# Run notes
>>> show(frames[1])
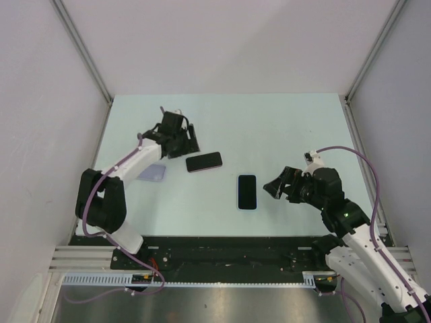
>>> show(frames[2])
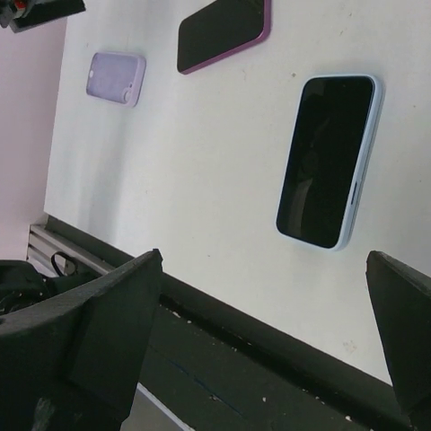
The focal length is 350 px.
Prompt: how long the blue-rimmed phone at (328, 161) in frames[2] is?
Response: 14.7 centimeters.

